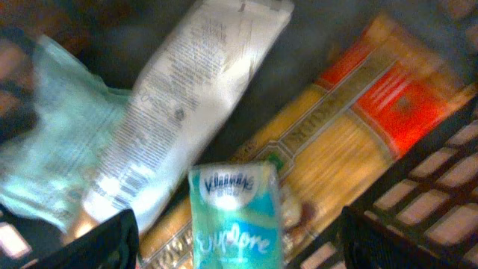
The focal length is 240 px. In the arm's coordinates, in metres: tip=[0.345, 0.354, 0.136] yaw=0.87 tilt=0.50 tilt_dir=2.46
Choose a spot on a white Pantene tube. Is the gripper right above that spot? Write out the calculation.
White Pantene tube: pixel (202, 67)
Spot straight below the gripper: (238, 199)
Error right in the picture ≈ -0.027 m
Error up in the picture ≈ 0.083 m
Picture right, in the arm's axes = (cos(yaw), sin(yaw)) = (cos(0.87), sin(0.87)) = (0.645, 0.764)
Picture up, in the arm's axes = (-sin(yaw), cos(yaw)) = (-0.764, 0.645)
Move = error right × picture right + error up × picture up = -0.027 × (0.645, 0.764) + 0.083 × (-0.764, 0.645) = (-0.081, 0.033) m
New position = tip + move = (0.345, 0.354) + (-0.081, 0.033) = (0.264, 0.387) m
Length of the move = √((-0.081)² + 0.033²) = 0.087 m
Lined up (within 0.02 m)? 0.087 ≥ 0.02, so no
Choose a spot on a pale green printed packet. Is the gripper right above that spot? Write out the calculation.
Pale green printed packet: pixel (48, 157)
Spot straight below the gripper: (238, 199)
Error right in the picture ≈ -0.130 m
Error up in the picture ≈ 0.020 m
Picture right, in the arm's axes = (cos(yaw), sin(yaw)) = (cos(0.87), sin(0.87)) = (0.645, 0.764)
Picture up, in the arm's axes = (-sin(yaw), cos(yaw)) = (-0.764, 0.645)
Move = error right × picture right + error up × picture up = -0.130 × (0.645, 0.764) + 0.020 × (-0.764, 0.645) = (-0.099, -0.086) m
New position = tip + move = (0.345, 0.354) + (-0.099, -0.086) = (0.246, 0.268) m
Length of the move = √((-0.099)² + (-0.086)²) = 0.131 m
Lined up (within 0.02 m)? 0.131 ≥ 0.02, so no
